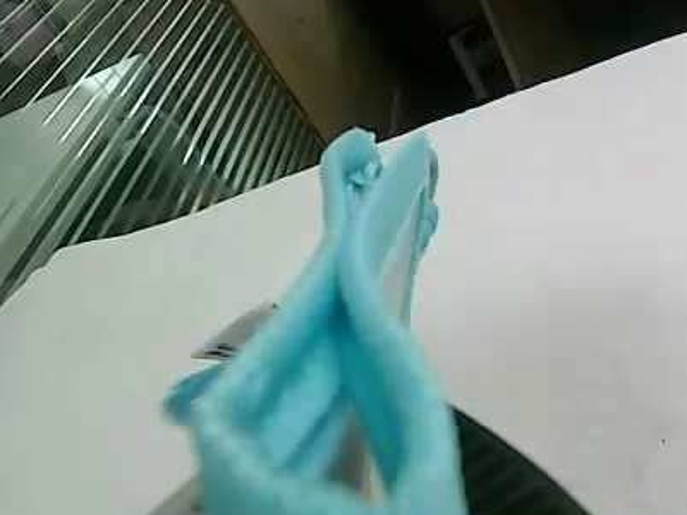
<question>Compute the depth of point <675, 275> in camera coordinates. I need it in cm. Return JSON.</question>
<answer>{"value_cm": 28.9}</answer>
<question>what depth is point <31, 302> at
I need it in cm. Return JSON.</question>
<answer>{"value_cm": 50.3}</answer>
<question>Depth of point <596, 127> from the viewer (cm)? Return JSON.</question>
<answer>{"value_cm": 36.1}</answer>
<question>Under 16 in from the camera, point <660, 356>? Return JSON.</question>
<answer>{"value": true}</answer>
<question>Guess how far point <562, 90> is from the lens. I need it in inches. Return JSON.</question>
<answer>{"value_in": 15.4}</answer>
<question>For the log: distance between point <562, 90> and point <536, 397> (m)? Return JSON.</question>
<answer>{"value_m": 0.179}</answer>
